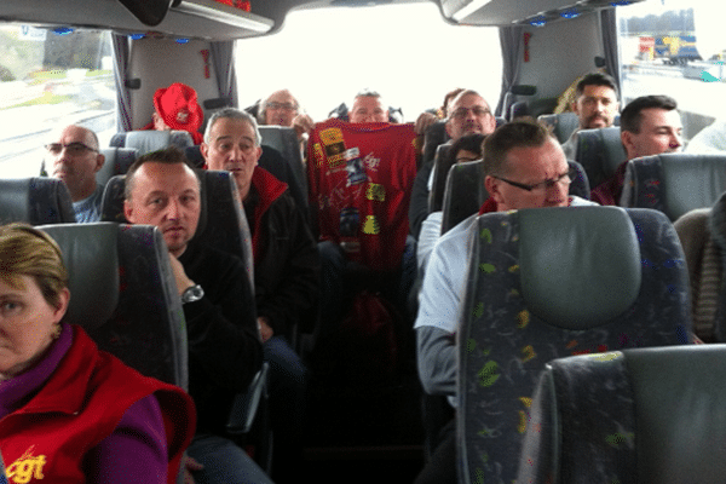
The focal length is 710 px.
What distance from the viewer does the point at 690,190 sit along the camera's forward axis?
2.65 metres

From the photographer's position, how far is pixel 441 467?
1906 millimetres

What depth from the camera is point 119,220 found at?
7.98 feet

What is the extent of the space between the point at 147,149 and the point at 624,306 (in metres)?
4.95

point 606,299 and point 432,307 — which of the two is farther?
point 432,307

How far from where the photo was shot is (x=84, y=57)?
6.79 m

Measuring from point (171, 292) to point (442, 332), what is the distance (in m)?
0.75

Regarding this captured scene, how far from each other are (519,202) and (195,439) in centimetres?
123

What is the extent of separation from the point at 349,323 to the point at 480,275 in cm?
210

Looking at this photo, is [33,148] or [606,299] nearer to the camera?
[606,299]

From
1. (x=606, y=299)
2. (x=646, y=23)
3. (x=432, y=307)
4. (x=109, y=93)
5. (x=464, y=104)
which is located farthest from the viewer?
(x=109, y=93)

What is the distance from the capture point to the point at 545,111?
924cm

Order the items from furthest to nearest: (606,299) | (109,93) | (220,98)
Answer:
(220,98)
(109,93)
(606,299)

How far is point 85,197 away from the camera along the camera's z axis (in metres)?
3.54

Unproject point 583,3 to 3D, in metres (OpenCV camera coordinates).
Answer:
(1.77, -1.91, 5.70)

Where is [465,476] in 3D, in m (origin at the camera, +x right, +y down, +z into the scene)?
(0.24, 0.55, 1.67)

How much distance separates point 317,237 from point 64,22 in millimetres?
2140

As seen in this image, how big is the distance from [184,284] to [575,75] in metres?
8.33

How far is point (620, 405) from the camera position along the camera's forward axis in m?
0.81

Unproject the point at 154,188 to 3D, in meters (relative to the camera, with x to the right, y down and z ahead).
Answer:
(-0.64, -0.16, 2.17)

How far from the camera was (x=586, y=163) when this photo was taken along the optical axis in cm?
380

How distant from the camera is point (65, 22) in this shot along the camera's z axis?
457 cm
